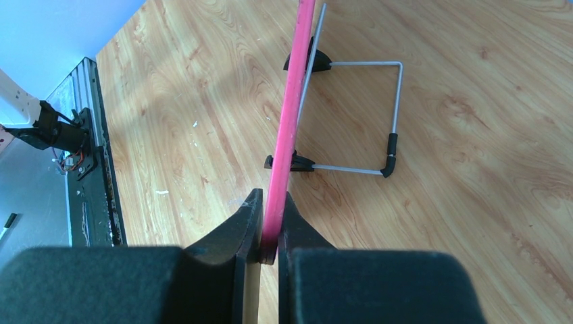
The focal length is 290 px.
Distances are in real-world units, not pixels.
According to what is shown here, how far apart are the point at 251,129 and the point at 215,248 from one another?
1.303ft

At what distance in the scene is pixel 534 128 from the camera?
0.938ft

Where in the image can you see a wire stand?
(398, 101)

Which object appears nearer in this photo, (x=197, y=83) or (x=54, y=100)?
(x=197, y=83)

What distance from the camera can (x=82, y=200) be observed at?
2.087 ft

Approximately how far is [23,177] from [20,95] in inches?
16.73

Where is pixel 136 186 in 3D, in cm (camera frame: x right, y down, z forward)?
(-28.9, 5.2, 56.6)

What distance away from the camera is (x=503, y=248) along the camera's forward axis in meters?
0.272

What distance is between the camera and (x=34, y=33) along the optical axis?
0.749m

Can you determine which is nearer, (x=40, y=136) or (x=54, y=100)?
(x=40, y=136)

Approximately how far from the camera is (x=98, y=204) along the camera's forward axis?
0.603 meters

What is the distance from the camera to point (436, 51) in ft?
1.163

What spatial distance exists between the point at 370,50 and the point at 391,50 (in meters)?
0.028

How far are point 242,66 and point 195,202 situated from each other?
0.251m

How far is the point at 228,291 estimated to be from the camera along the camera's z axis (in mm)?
53

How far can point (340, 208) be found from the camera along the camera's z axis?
1.176ft

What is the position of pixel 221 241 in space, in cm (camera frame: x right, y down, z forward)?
(-1.8, 2.3, 8.2)

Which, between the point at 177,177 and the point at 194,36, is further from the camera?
the point at 194,36
